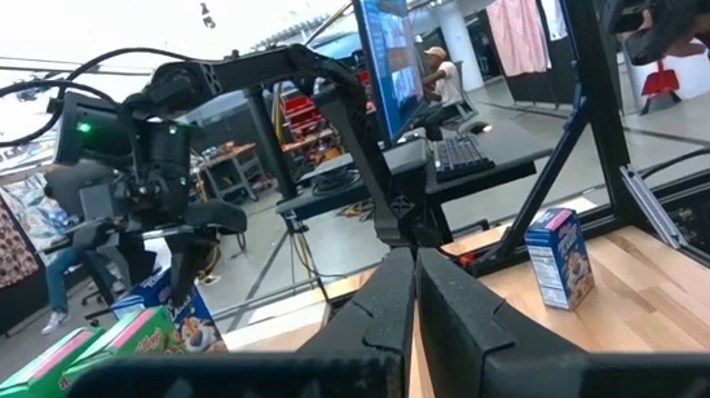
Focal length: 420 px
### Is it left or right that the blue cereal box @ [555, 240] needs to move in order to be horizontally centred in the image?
left

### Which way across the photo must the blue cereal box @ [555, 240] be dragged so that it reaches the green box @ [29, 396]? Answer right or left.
left

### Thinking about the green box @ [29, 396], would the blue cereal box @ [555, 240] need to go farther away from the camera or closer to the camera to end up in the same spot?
closer

